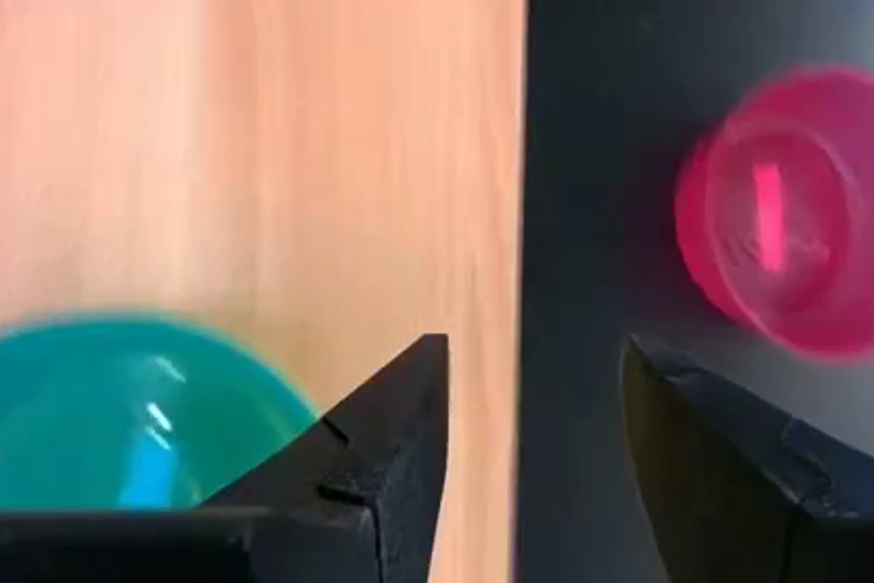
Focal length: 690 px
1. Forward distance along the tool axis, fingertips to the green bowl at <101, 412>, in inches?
Something like 2.8 in.
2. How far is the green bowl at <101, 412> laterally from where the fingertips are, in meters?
0.120 m left to line up with the green bowl at <101, 412>.
